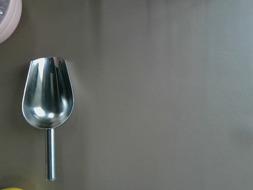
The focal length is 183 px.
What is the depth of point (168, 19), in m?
0.399
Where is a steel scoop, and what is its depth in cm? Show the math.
Position in the image: (48, 95)
Edge pixels: (22, 112), (65, 121)
Apparent size = √((65 − 22)² + (121 − 112)²) = 44 px
Physical size ≈ 8.1 cm
Depth = focal length × physical size ÷ apparent size = 183 × 8.1 ÷ 44 = 33.7 cm
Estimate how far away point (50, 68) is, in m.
0.376
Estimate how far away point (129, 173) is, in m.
0.402
